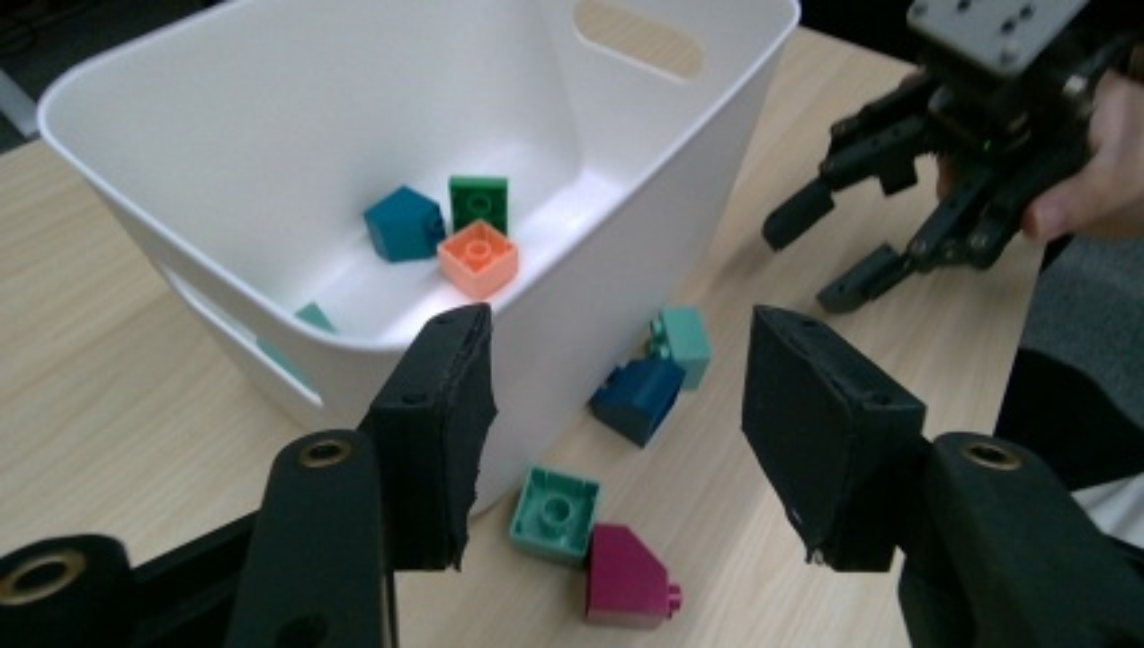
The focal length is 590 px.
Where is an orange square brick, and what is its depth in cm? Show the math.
Pixel: (478, 255)
Opposite edges: (455, 282), (503, 235)
Apparent size = sqrt((503 - 455)^2 + (282 - 235)^2) = 67 px
Physical size ≈ 3.7 cm
Distance from the camera = focal length * physical size / apparent size = 590 * 3.7 / 67 = 32.6 cm
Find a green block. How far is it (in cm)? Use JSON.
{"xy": [478, 195], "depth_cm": 32.0}
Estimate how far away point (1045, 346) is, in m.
1.146
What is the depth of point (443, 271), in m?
0.339
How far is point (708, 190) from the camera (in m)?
0.257
